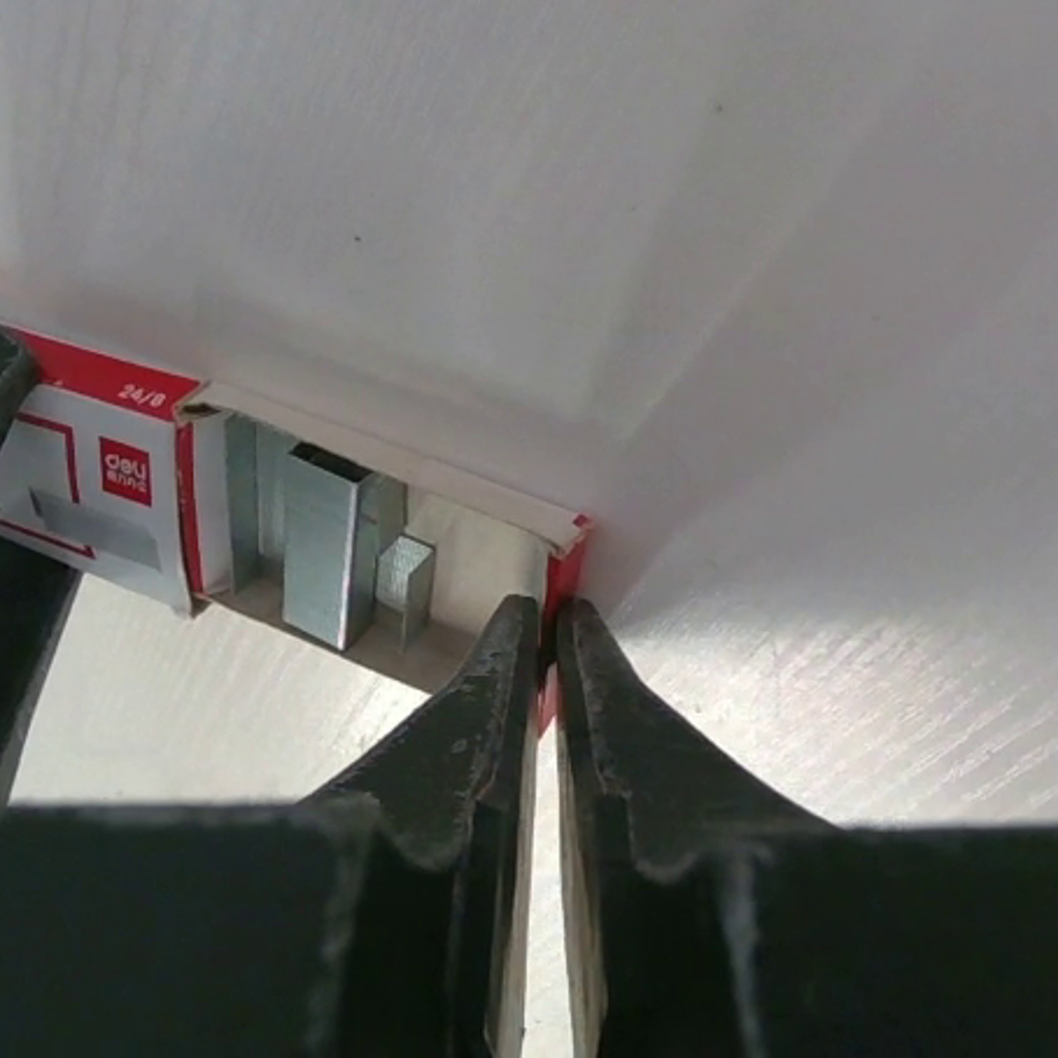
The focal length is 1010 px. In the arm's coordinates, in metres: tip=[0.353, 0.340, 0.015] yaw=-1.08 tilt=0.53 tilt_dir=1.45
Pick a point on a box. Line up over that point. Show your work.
Box: at (106, 497)
Going straight down, the gripper lands at: (555, 599)
Offset right in the image: about -0.071 m
Offset up in the image: about 0.009 m
Image right, in the arm's axes = (cos(yaw), sin(yaw)) = (cos(-1.08), sin(-1.08)) = (0.471, -0.882)
Image up, in the arm's axes = (-sin(yaw), cos(yaw)) = (0.882, 0.471)
Move = offset right * image right + offset up * image up = -0.071 * (0.471, -0.882) + 0.009 * (0.882, 0.471) = (-0.026, 0.067) m
New position = tip + move = (0.353, 0.340) + (-0.026, 0.067) = (0.327, 0.407) m
Length of the move = sqrt((-0.026)^2 + 0.067^2) = 0.072 m
Lined up before moving (within 0.02 m)? 0.072 >= 0.02, so no
